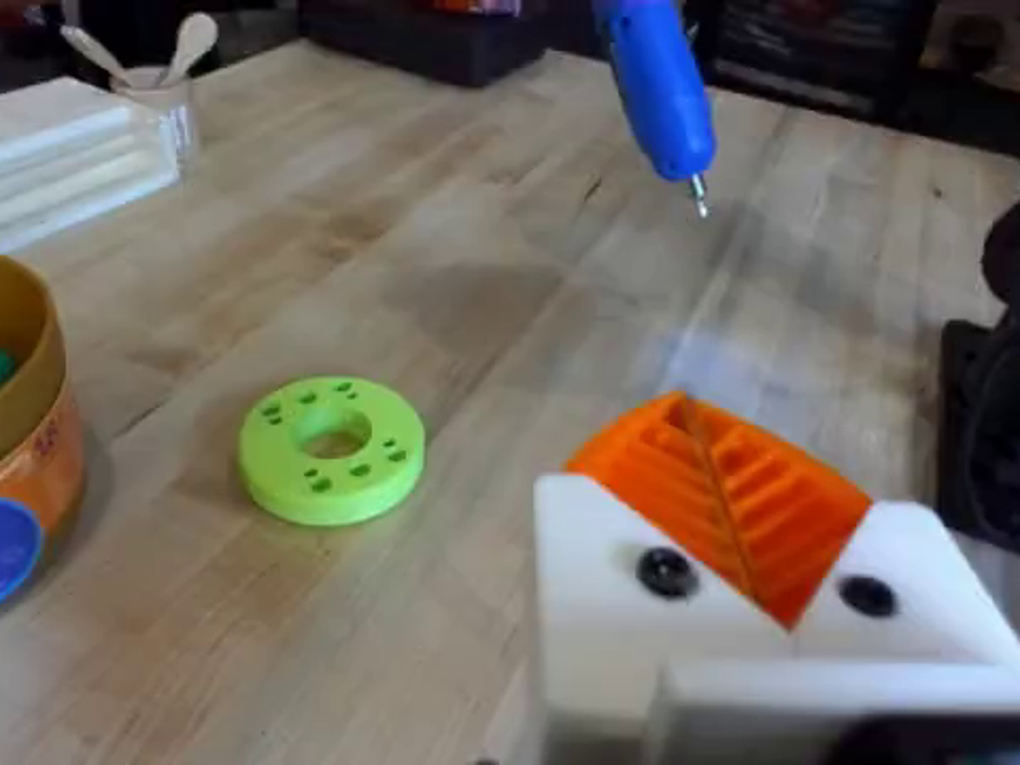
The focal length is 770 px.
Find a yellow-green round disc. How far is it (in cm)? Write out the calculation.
Location: (332, 432)
Endpoints: (239, 450), (423, 450)
Apparent span = 423 − 239 = 184 px
True span ≈ 8.5 cm
Depth = focal length × true span ÷ apparent span = 770 × 8.5 ÷ 184 = 35.6 cm
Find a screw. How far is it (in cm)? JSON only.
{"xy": [666, 574], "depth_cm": 11.4}
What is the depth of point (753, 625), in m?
0.105
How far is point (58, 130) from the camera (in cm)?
53.5
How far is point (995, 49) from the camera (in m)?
1.556
